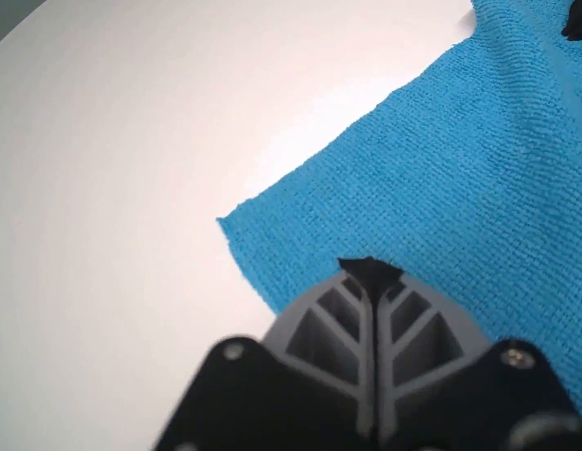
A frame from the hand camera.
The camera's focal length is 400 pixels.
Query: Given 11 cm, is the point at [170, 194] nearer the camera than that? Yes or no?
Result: No
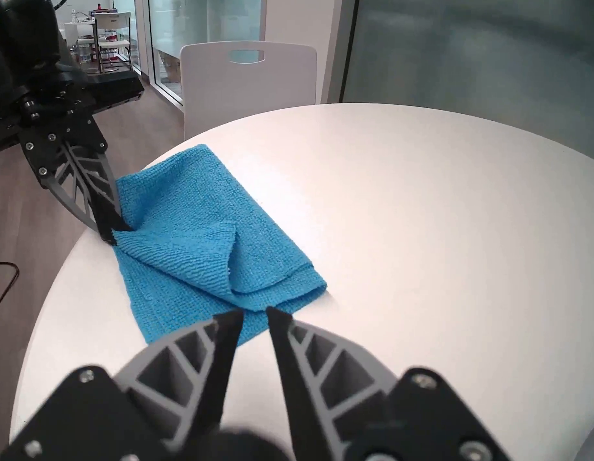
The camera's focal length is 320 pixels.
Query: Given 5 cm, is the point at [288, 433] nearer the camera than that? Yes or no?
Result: No
